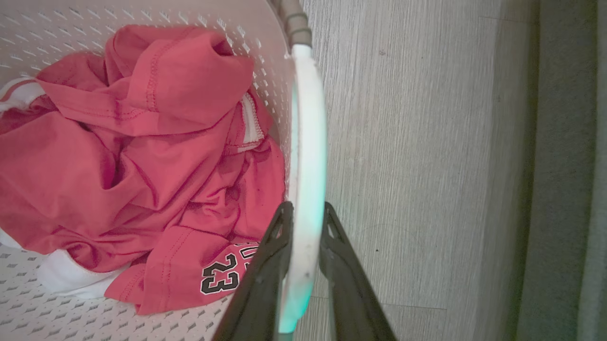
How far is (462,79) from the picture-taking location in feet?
0.82

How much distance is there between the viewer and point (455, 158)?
25.1 centimetres

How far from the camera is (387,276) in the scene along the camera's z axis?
0.25 metres

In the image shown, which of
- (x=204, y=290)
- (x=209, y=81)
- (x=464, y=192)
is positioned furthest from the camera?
(x=464, y=192)

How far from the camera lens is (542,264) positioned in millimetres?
208

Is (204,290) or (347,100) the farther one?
(347,100)

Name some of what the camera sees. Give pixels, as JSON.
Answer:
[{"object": "grey band", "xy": [564, 166]}, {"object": "handle", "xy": [308, 142]}]

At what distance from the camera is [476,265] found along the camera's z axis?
0.25m

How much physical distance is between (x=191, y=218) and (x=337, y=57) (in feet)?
0.72

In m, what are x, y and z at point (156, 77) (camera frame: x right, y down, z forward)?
(-0.094, -0.059, 0.149)

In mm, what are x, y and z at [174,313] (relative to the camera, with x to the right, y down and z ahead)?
(-96, 108, 173)

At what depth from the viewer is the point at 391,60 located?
25.4cm

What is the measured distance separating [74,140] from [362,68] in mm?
272

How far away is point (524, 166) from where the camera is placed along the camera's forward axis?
0.815 feet

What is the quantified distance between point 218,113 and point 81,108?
0.370ft

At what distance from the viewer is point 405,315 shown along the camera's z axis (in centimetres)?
25.3

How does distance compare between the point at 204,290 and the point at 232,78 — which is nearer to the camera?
the point at 232,78

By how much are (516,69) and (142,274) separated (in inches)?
16.32
